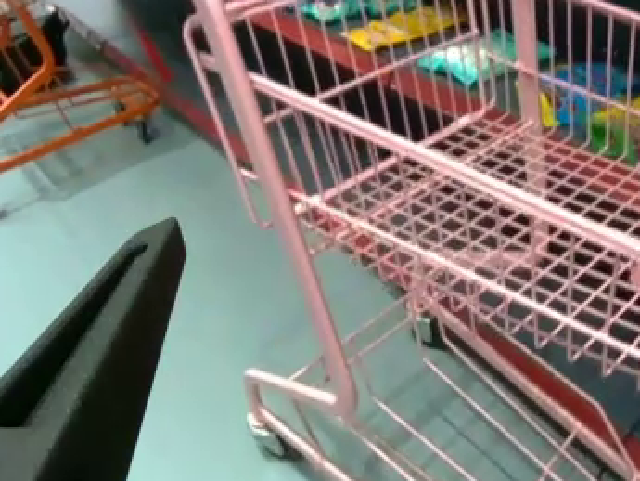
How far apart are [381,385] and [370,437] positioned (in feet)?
0.367

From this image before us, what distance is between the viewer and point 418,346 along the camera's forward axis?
3.802ft

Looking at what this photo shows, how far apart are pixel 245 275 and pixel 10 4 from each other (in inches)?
36.75

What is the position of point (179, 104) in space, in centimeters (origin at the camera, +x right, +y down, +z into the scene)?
(-44.3, -42.9, 200.4)

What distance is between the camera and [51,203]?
5.970 feet

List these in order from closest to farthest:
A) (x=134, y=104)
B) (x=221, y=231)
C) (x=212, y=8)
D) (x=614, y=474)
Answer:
(x=212, y=8) → (x=614, y=474) → (x=221, y=231) → (x=134, y=104)

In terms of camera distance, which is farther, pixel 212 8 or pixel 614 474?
pixel 614 474

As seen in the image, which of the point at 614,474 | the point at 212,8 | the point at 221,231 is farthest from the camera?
the point at 221,231

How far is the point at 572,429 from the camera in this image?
0.913 meters

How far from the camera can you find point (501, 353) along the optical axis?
106.0 cm

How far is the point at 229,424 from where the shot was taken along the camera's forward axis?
1115 millimetres

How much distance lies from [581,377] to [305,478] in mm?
502

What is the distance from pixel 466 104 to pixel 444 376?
0.491m

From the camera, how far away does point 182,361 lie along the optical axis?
125.1cm

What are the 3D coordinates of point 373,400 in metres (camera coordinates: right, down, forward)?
(0.102, 0.295, 1.084)

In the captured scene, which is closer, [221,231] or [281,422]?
[281,422]

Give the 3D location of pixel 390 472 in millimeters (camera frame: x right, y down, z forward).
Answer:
(121, 392, 982)

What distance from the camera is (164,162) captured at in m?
1.895

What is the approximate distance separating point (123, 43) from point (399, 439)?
195.3 cm

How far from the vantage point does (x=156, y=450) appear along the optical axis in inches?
43.33

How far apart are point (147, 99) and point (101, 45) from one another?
1.816 ft

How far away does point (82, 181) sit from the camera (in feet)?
6.169

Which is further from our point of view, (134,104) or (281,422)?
(134,104)
